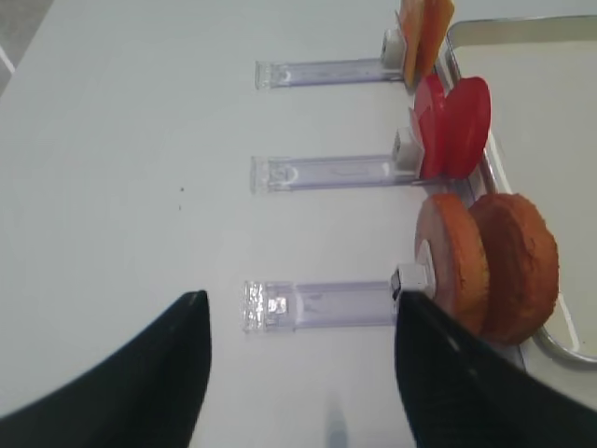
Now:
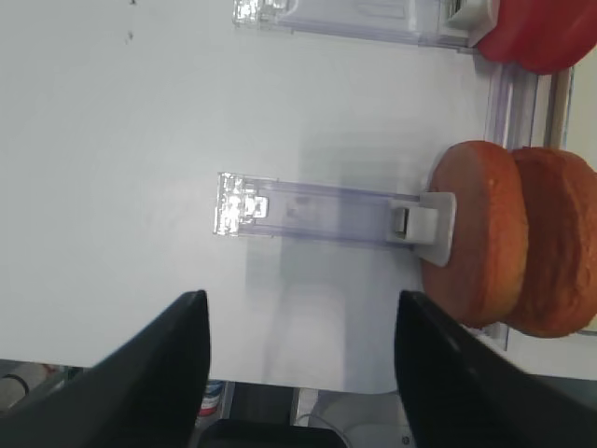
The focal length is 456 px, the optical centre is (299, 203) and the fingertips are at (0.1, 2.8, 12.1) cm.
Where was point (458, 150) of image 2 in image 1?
[424, 206]
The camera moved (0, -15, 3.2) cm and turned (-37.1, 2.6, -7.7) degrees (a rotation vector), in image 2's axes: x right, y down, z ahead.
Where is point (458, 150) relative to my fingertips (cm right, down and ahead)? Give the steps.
Match in image 1: (424, 206)
Lens distortion: small
Without the rotation = (424, 206) rotated by (37.1, -2.6, 7.7) degrees = (449, -112)
Disparity in y = -112 − 150 = -262 px
Pixels from centre = -112 − 203 = -315 px
Depth = (focal length × move down − pixels from centre × move ahead) / disparity = (456 × (-15) − (-315) × 3.2) / (-262) = (-6840 − (-1008)) / (-262) = -5832 / (-262) = 22.3 cm
Right of the camera = (x − centre x) × depth / focal length = (458 − 299) × 22.3 / 456 = 7.8 cm
Down from the camera = (y − centre y) × depth / focal length = (150 − 203) × 22.3 / 456 = -2.6 cm
Offset = (right, down, depth) − fingertips = (7.8, -2.6, 22.3) − (0.1, 2.8, 12.1) = (7.7, -5.4, 10.2) cm
Between the fingers? no
